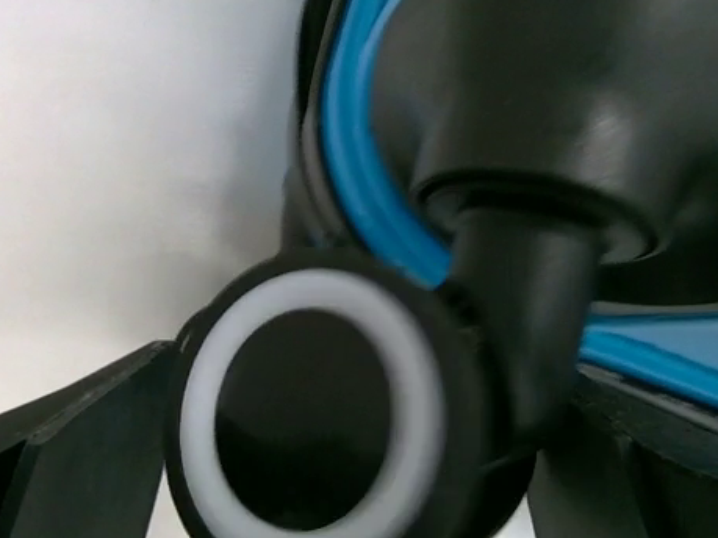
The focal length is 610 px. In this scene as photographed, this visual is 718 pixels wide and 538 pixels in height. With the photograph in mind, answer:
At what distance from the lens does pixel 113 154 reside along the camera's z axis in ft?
0.911

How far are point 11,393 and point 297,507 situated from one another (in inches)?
8.02

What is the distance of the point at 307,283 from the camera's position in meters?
0.106

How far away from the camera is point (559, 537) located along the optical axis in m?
0.108

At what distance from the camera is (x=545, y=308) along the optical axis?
0.103 meters

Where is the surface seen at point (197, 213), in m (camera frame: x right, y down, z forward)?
(-0.075, -0.026, 0.285)

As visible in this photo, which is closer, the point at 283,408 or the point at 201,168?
the point at 283,408

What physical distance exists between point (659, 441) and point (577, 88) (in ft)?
0.183

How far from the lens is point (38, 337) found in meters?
0.257

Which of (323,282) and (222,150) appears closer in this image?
(323,282)

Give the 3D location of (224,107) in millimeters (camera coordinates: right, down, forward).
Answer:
(-65, -78, 296)

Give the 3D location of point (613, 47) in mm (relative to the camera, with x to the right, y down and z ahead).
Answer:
(41, -36, 99)

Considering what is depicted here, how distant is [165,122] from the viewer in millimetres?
287

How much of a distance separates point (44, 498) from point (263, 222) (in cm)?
21.4

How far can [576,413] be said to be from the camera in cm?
10.0

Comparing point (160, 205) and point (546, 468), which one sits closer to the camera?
point (546, 468)

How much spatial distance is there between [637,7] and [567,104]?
19 mm

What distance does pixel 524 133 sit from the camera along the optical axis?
0.330 ft

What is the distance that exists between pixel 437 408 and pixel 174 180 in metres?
0.222

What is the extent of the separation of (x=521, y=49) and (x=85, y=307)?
0.734 feet

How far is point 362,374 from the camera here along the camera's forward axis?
100mm
